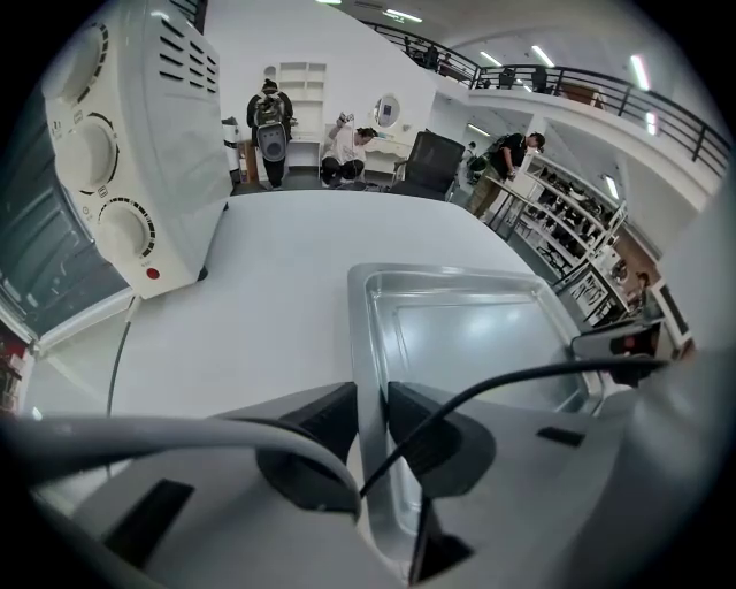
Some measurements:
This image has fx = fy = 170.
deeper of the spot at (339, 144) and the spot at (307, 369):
The spot at (339, 144).
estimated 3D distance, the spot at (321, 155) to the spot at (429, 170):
192.9 centimetres.
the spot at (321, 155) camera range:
229.1 centimetres.
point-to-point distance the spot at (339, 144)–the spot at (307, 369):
283.1 centimetres.
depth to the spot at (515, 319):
16.9 centimetres.
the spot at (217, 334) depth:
12.6 centimetres.
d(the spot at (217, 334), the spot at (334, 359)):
11.0 centimetres.
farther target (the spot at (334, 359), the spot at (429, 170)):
The spot at (429, 170).
